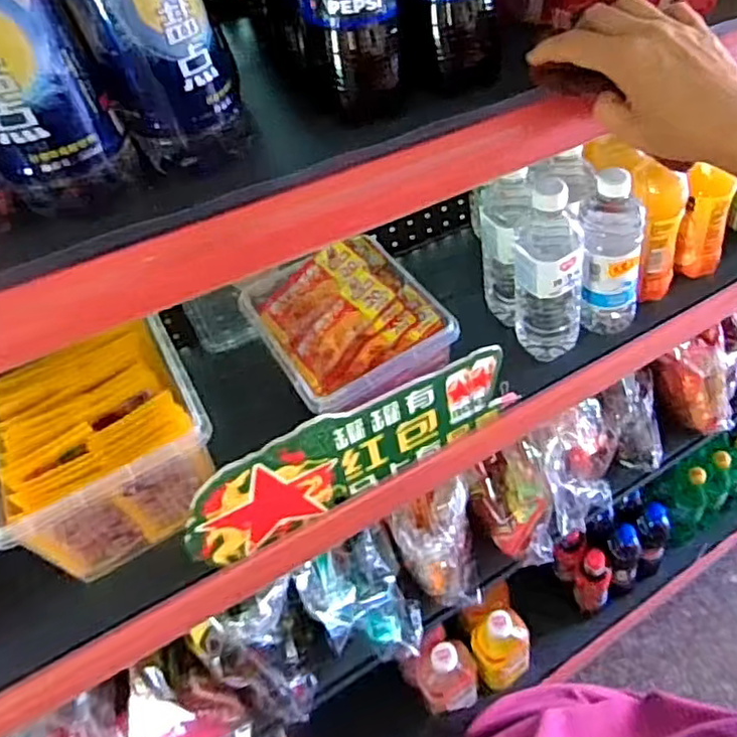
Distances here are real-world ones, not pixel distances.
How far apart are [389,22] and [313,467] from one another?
0.366 metres

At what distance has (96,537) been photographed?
624 mm

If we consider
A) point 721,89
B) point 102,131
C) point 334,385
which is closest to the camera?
point 721,89

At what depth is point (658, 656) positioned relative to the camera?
1416 millimetres

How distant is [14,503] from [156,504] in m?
0.098

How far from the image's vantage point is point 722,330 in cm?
87.4

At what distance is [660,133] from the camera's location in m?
0.348

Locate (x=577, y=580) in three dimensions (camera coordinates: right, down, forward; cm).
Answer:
(40.3, 38.6, 124.7)

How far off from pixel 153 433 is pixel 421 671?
82.3 centimetres

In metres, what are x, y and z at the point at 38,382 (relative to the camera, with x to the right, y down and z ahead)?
(-0.281, 0.001, 0.671)

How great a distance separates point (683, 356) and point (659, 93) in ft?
1.916

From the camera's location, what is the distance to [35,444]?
623 mm

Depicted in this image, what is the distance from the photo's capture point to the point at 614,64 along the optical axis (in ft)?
1.149

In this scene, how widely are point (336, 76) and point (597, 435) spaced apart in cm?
61.1

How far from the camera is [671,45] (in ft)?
1.071

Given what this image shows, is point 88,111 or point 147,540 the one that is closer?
point 88,111

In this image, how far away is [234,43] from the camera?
1.880ft

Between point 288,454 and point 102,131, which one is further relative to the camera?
point 288,454

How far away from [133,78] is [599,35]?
26.5 cm

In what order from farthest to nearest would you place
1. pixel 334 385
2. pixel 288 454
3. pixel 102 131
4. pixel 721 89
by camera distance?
pixel 334 385 > pixel 288 454 > pixel 102 131 > pixel 721 89

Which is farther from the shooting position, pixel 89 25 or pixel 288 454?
pixel 288 454

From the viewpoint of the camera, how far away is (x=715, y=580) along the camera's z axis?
1.455 m

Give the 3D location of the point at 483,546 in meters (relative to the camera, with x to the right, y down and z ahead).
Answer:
(0.180, 0.249, 0.993)
